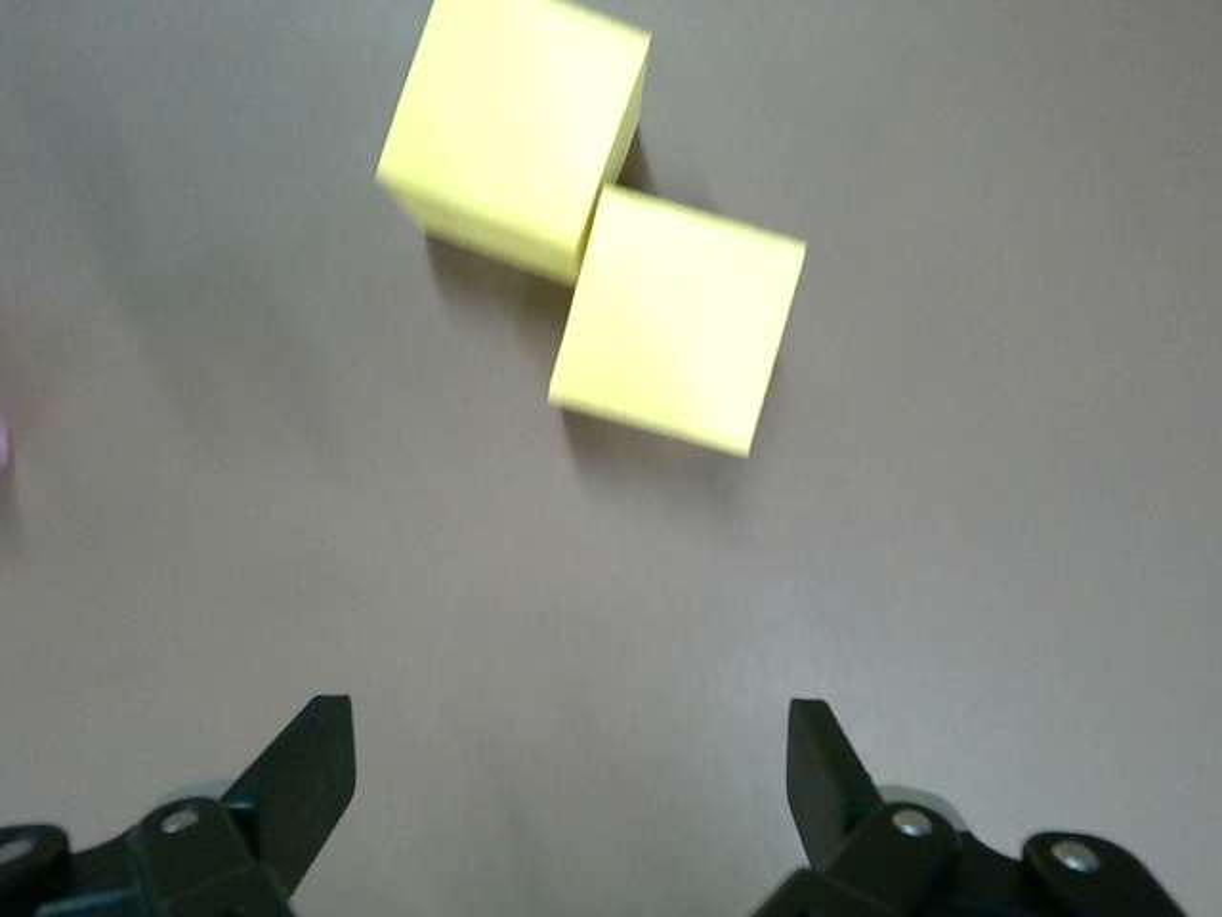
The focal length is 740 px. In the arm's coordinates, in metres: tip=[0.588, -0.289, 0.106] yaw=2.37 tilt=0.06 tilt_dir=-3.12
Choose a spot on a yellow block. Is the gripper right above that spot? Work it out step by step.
Yellow block: pixel (684, 291)
Going straight down, the gripper lands at: (577, 618)
Gap right in the picture ≈ 0.034 m
Gap up in the picture ≈ 0.108 m
Picture right, in the arm's axes = (cos(yaw), sin(yaw)) = (cos(2.37), sin(2.37)) = (-0.717, 0.697)
Picture up, in the arm's axes = (-sin(yaw), cos(yaw)) = (-0.697, -0.717)
Move = gap right × picture right + gap up × picture up = 0.034 × (-0.717, 0.697) + 0.108 × (-0.697, -0.717) = (-0.100, -0.054) m
New position = tip + move = (0.588, -0.289) + (-0.100, -0.054) = (0.488, -0.343) m
Length of the move = √((-0.100)² + (-0.054)²) = 0.114 m
Lined up (within 0.02 m)? 0.114 ≥ 0.02, so no
